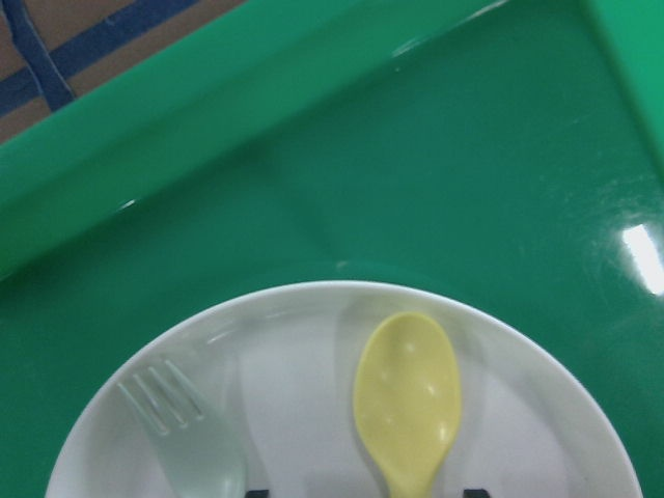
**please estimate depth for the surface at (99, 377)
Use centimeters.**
16.1 centimeters

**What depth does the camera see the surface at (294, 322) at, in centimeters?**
15.2 centimeters

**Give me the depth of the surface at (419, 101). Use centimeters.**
15.1 centimeters

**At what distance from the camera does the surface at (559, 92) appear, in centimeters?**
15.0 centimeters

